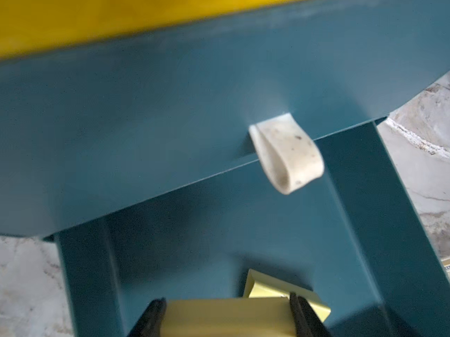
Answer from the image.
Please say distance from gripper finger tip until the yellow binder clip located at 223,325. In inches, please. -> 0.7 inches
